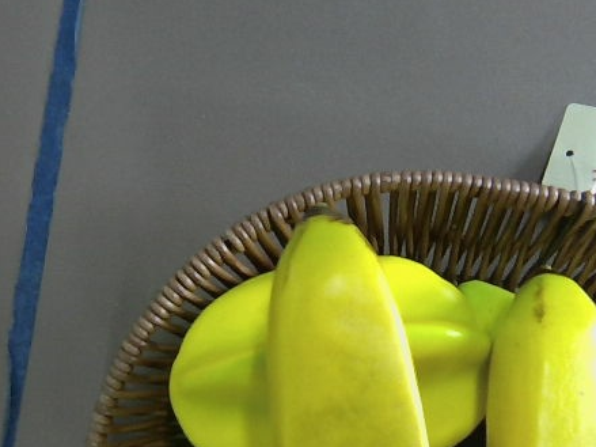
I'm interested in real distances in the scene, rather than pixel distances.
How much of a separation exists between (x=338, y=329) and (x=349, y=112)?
12.9cm

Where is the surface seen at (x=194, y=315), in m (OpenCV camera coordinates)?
(-0.036, 0.032, 0.215)

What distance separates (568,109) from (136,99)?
0.172 meters

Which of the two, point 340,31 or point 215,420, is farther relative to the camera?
point 340,31

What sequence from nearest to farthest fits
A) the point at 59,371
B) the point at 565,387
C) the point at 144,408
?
the point at 565,387 < the point at 144,408 < the point at 59,371

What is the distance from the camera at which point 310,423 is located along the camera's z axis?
0.462 feet

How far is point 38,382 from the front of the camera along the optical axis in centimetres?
25.0

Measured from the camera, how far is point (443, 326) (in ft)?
0.621

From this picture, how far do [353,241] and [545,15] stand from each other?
157 millimetres

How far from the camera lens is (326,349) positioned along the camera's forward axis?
0.143 metres

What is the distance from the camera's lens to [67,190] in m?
0.251

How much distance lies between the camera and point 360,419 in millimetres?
140

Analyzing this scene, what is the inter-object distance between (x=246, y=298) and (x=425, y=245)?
0.071 meters

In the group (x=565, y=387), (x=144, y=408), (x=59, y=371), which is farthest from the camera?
(x=59, y=371)

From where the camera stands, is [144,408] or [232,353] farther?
[144,408]

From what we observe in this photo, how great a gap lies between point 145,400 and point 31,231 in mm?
87

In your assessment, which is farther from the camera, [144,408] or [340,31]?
[340,31]

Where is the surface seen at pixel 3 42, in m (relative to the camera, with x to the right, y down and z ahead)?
(-0.118, -0.072, 0.251)

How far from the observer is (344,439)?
5.49 inches

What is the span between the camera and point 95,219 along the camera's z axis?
0.823 ft

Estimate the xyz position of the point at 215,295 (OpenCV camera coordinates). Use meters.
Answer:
(-0.028, 0.025, 0.214)

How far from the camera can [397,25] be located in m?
0.254

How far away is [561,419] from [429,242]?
8.0cm
